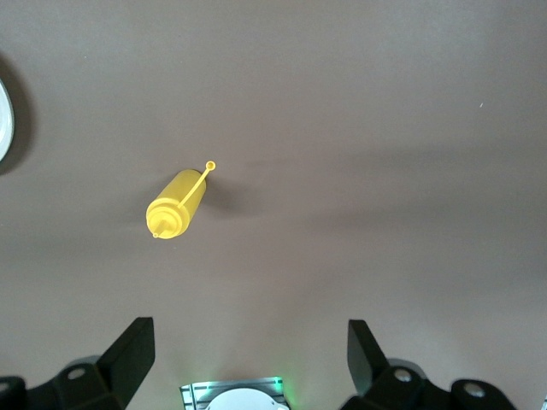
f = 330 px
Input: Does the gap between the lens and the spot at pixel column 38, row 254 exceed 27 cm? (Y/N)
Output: Y.
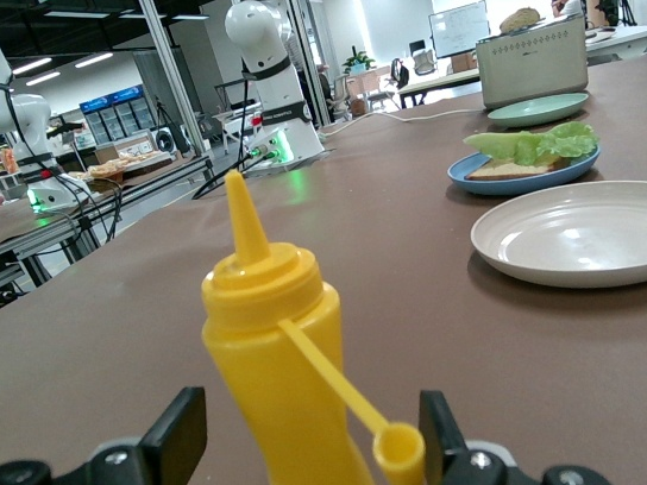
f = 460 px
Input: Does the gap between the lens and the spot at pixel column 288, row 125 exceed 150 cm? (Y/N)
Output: N.
